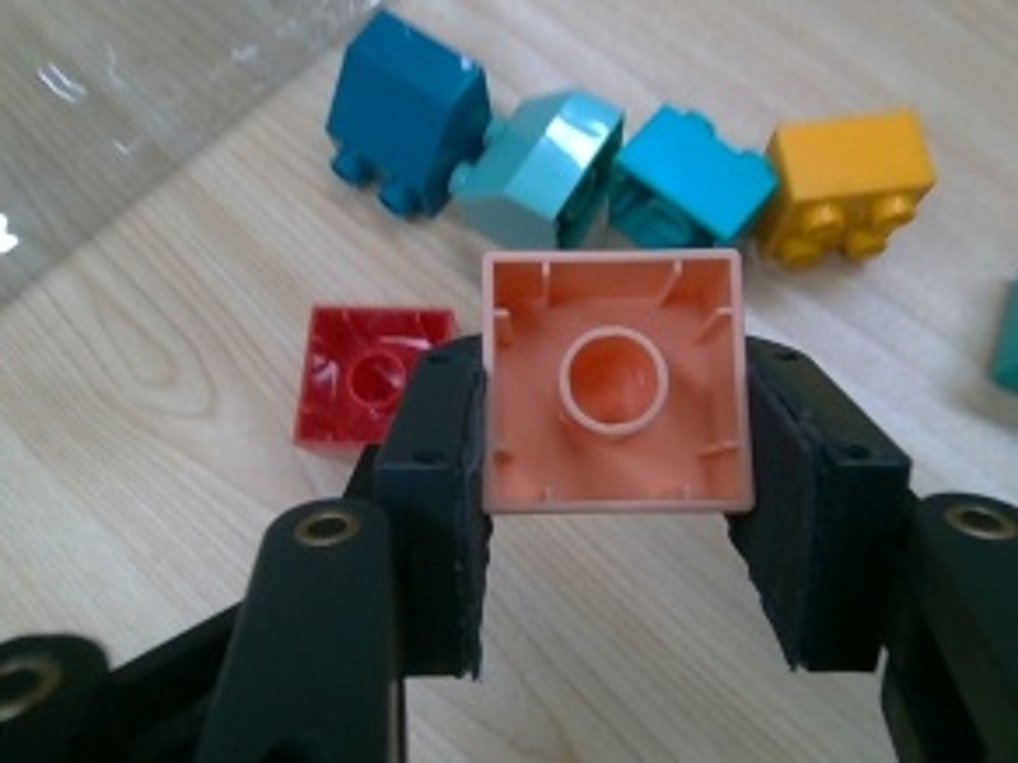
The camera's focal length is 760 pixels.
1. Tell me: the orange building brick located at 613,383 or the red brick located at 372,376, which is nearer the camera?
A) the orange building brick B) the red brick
A) the orange building brick
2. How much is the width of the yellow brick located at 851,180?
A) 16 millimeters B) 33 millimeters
B) 33 millimeters
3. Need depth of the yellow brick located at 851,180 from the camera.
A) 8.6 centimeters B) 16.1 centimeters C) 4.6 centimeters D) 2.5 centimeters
B) 16.1 centimeters
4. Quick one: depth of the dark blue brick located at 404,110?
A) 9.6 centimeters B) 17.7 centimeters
B) 17.7 centimeters
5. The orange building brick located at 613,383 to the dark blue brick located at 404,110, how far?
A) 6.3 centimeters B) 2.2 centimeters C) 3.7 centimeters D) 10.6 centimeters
D) 10.6 centimeters
